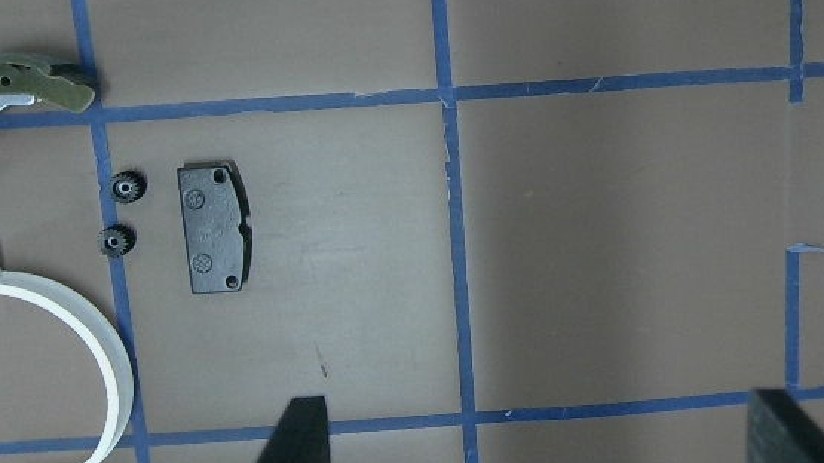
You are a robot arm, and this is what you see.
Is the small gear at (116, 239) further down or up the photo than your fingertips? up
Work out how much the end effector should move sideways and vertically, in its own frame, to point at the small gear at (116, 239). left by 264 millimeters, down by 32 millimeters
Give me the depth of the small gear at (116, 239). 473 millimeters
